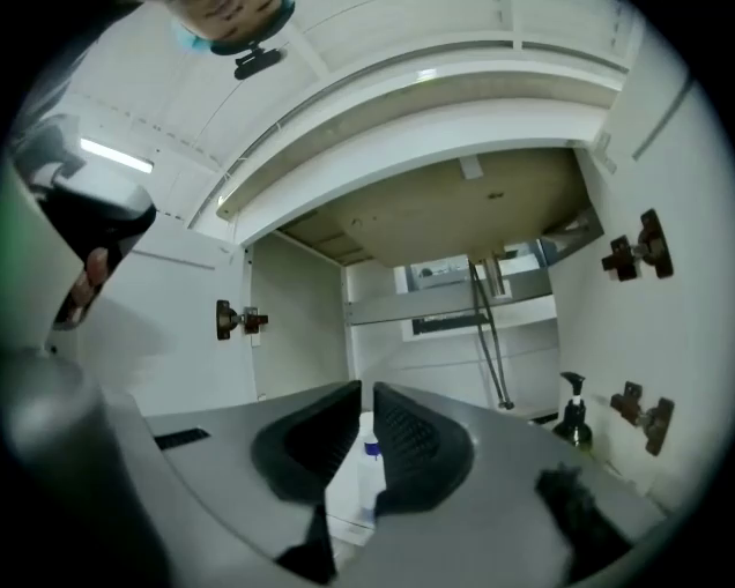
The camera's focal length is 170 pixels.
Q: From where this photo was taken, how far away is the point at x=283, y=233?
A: Roughly 0.401 m
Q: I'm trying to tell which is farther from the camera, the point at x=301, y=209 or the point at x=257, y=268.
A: The point at x=257, y=268
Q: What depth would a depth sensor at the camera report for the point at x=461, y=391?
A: Roughly 0.495 m
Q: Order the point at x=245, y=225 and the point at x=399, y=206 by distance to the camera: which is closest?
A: The point at x=399, y=206
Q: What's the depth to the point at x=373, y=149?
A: Roughly 0.170 m
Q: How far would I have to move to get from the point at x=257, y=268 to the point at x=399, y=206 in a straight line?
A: Roughly 0.294 m
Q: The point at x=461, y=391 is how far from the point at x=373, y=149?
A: Roughly 0.668 m
